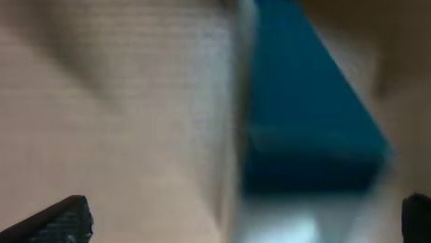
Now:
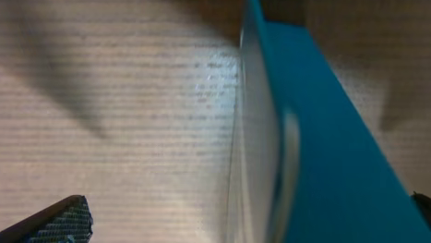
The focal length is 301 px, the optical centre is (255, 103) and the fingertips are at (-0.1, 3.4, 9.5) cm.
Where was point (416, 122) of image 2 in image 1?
[409, 91]
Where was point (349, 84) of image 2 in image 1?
[342, 54]
